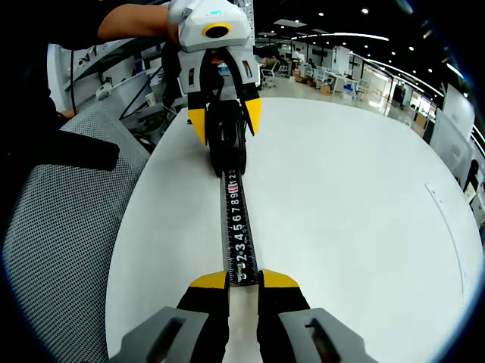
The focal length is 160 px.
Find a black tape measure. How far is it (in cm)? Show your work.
Position in the image: (236, 228)
Edge pixels: (223, 230), (250, 225)
Span in the image = √((250 − 223)² + (230 − 225)²) = 27 px
Physical span ≈ 2.5 cm
Depth = focal length × physical span ÷ span in the image = 160 × 2.5 ÷ 27 = 14.8 cm
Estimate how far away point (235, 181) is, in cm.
18.6
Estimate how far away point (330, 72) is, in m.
2.816
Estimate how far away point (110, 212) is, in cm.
18.0
